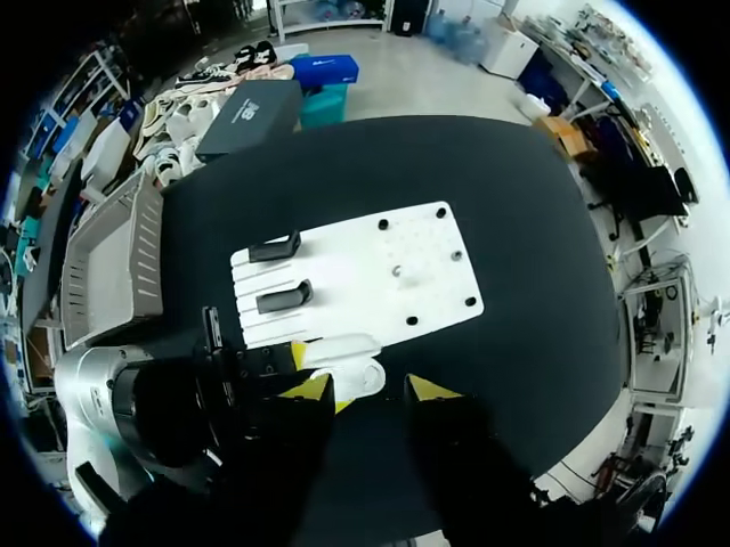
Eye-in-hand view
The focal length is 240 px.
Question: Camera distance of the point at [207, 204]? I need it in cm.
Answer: 29.3 centimetres.

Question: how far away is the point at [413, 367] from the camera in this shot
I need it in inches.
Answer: 10.8 inches.

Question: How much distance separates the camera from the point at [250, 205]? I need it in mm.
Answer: 295 millimetres.

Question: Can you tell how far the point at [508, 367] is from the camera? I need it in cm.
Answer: 28.2 centimetres.

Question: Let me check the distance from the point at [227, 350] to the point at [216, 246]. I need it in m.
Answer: 0.205 metres.

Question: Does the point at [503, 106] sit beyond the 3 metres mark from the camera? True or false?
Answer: False.

